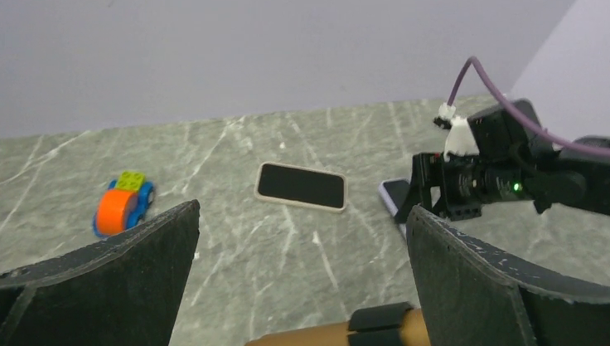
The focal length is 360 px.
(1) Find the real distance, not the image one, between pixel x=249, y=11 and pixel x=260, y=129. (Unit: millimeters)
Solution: 213
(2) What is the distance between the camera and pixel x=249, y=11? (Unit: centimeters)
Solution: 54.5
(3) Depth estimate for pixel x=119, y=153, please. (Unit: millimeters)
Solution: 595
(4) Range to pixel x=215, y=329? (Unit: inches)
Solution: 17.8
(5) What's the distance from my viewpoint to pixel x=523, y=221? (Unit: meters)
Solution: 0.644
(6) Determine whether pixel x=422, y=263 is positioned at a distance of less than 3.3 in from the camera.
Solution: nope
